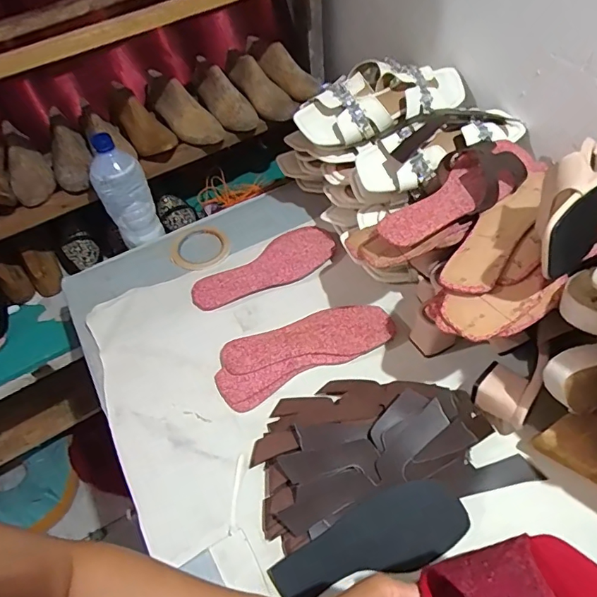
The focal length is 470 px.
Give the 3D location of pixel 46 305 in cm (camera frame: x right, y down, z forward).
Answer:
(-52.1, 1.4, 98.4)

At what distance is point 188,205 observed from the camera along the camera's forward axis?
1.09m

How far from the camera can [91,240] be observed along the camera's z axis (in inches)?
39.83

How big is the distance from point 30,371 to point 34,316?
0.13m

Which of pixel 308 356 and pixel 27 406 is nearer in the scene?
pixel 308 356

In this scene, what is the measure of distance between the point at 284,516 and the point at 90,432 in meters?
1.05

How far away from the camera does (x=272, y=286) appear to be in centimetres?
75.4

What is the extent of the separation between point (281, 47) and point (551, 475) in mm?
944

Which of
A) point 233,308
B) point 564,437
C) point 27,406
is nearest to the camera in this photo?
point 564,437

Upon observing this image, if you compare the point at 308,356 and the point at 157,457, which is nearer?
the point at 157,457

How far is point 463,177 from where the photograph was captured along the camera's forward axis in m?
0.61

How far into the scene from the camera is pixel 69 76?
1.06 m

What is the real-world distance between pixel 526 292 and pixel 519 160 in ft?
0.68

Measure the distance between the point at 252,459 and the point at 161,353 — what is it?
0.22 meters

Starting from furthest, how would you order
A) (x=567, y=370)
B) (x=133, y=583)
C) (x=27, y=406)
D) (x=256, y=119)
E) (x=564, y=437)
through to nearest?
(x=27, y=406) > (x=256, y=119) > (x=564, y=437) > (x=567, y=370) > (x=133, y=583)

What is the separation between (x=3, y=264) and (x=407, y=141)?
32.36 inches

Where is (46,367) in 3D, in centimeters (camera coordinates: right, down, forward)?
(-48.8, 13.4, 92.0)

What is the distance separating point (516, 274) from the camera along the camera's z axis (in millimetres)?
500

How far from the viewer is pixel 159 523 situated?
0.54m

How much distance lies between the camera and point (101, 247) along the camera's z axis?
1.07 m

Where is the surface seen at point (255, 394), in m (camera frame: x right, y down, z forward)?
(-0.057, 0.129, 0.632)

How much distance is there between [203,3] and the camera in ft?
2.46

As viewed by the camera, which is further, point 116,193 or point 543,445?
point 116,193
